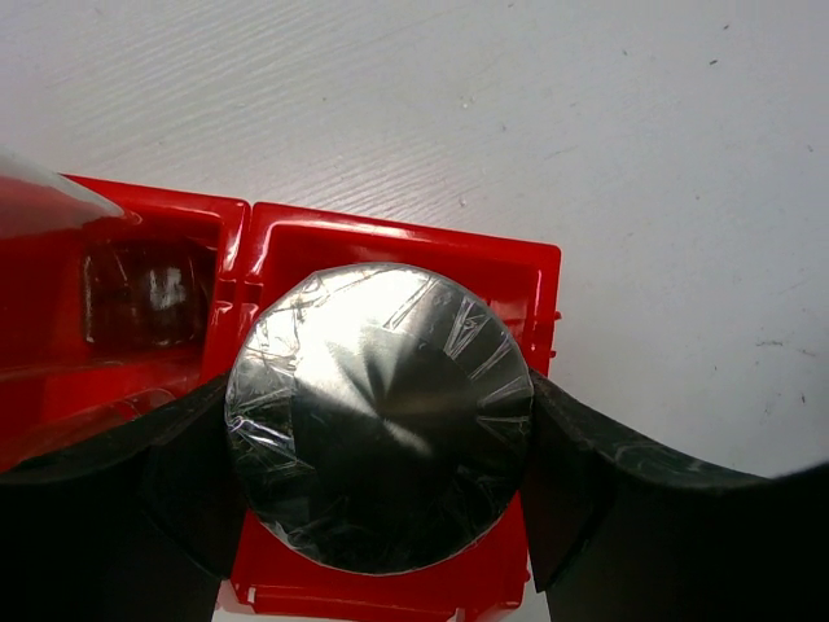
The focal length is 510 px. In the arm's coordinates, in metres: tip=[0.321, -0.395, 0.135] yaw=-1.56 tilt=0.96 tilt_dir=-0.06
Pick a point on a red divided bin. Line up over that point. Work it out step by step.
Red divided bin: pixel (517, 266)
Going straight down, the gripper lands at: (386, 373)
Gap right in the picture ≈ 0.052 m
Gap up in the picture ≈ 0.039 m
Picture right, in the arm's axes = (cos(yaw), sin(yaw)) = (cos(-1.56), sin(-1.56)) = (0.011, -1.000)
Picture up, in the arm's axes = (-sin(yaw), cos(yaw)) = (1.000, 0.011)
Move = gap right × picture right + gap up × picture up = 0.052 × (0.011, -1.000) + 0.039 × (1.000, 0.011) = (0.040, -0.052) m
Target = tip + move = (0.321, -0.395) + (0.040, -0.052) = (0.361, -0.447) m
Distance to move = √(0.040² + (-0.052)²) = 0.066 m
Lined up before the move (within 0.02 m)? 0.066 ≥ 0.02, so no
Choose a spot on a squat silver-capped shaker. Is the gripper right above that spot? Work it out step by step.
Squat silver-capped shaker: pixel (381, 414)
Going straight down, the gripper lands at: (386, 373)
Gap right in the picture ≈ -0.003 m
Gap up in the picture ≈ -0.007 m
Picture right, in the arm's axes = (cos(yaw), sin(yaw)) = (cos(-1.56), sin(-1.56)) = (0.011, -1.000)
Picture up, in the arm's axes = (-sin(yaw), cos(yaw)) = (1.000, 0.011)
Move = gap right × picture right + gap up × picture up = -0.003 × (0.011, -1.000) + (-0.007) × (1.000, 0.011) = (-0.007, 0.003) m
Target = tip + move = (0.321, -0.395) + (-0.007, 0.003) = (0.314, -0.392) m
Distance to move = √((-0.007)² + 0.003²) = 0.008 m
Lined up (within 0.02 m)? 0.008 < 0.02, so yes
